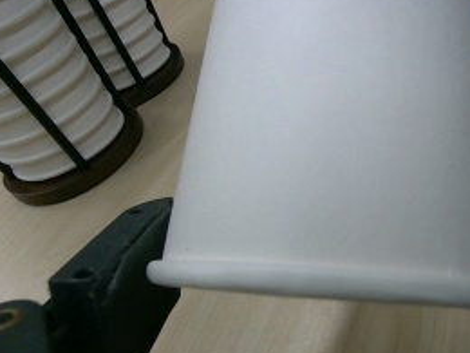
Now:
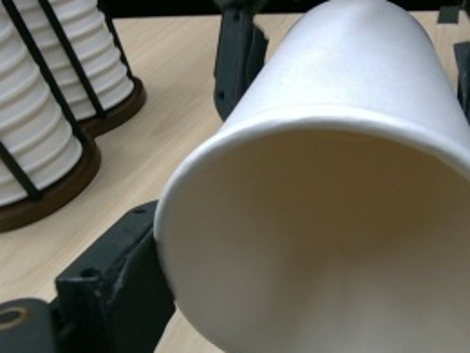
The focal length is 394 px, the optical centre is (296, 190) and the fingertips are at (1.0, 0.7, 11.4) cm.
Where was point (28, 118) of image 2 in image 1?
[68, 89]
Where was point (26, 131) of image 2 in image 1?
[68, 101]
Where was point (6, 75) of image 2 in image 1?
[43, 45]
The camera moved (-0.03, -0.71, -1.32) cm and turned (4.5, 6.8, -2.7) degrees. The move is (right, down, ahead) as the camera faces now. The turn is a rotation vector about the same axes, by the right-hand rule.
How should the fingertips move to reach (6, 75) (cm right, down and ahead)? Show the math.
In image 1: (43, 45)
Lens distortion: small
With the camera's turn undone = (43, 45) rotated by (-4.5, -6.8, 2.7) degrees = (-13, 55)
Parallax in y = 55 - 75 = -20 px
Pixels from centre = 55 - 190 = -135 px
Depth = (focal length * move down - pixels from centre * move ahead) / parallax = (394 * (-0.71) - (-135) * (-1.32)) / (-20) = (-279.74 - 178.2) / (-20) = -457.94 / (-20) = 22.9 cm
Right of the camera ~ -17.1 cm
Down from the camera ~ -6.8 cm
Offset = (right, down, depth) - fingertips = (-17.1, -6.8, 22.9) - (1.0, 0.7, 11.4) = (-18.1, -7.5, 11.5) cm
If I closed now, would that point be between the fingertips? no
